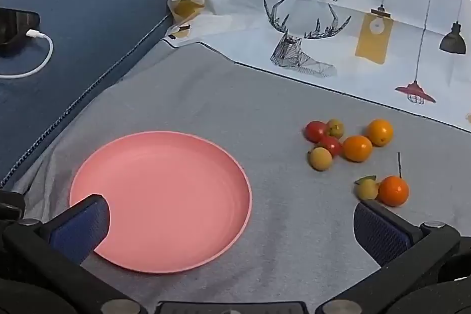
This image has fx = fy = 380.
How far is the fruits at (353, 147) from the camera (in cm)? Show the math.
Real size ≈ 4.2 cm
Edge pixels: (342, 145), (372, 151)
Apparent size = √((372 − 342)² + (151 − 145)²) = 31 px
Distance from the camera = focal length × real size ÷ apparent size = 380 × 4.2 ÷ 31 = 51.5 cm
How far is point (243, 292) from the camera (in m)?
0.34
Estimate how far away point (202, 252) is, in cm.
35.8
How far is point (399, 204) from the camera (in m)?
0.42
